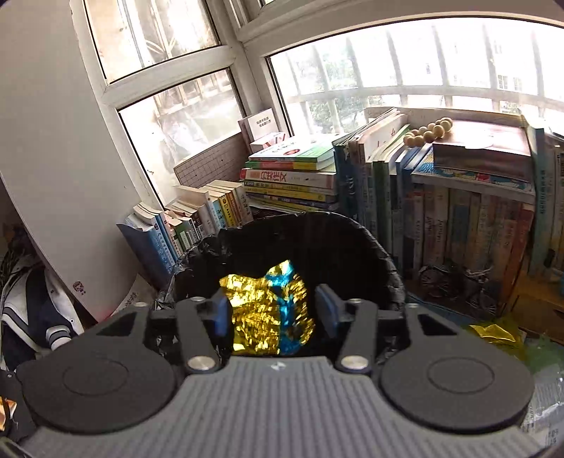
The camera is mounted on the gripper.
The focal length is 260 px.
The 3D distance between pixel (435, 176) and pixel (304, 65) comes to 0.565 meters.
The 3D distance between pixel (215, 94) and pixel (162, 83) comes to 0.178 meters.
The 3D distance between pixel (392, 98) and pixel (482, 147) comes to 0.355 meters.
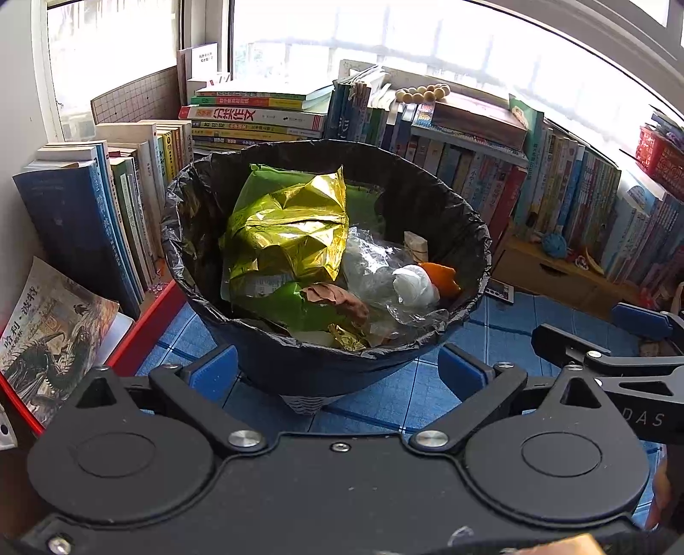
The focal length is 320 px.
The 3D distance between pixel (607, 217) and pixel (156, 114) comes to 0.976 meters.
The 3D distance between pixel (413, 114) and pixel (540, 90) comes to 0.384 meters.
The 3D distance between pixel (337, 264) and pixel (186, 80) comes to 0.631 meters.
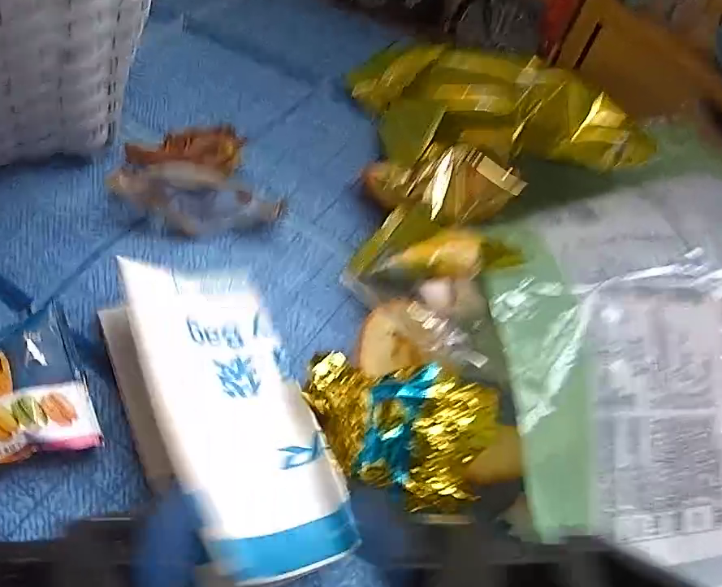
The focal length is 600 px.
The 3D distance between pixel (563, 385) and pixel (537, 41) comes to 0.280 meters.
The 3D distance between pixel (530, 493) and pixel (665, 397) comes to 0.070 meters.
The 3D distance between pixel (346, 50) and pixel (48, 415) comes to 0.294 meters.
